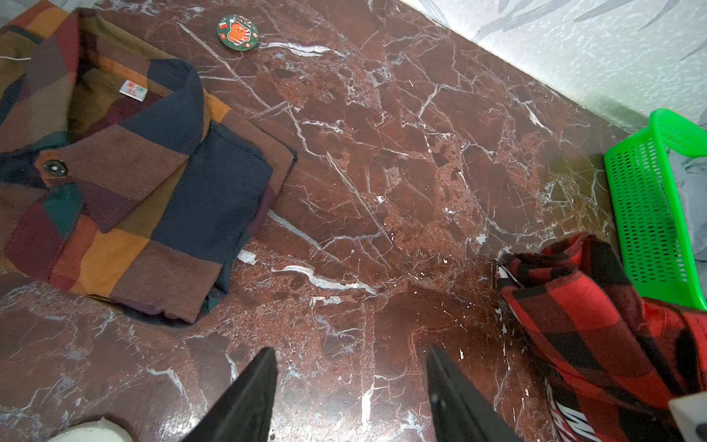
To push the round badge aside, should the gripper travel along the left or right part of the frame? left
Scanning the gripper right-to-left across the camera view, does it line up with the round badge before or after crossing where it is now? after
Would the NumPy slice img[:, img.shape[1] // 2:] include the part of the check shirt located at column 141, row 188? no
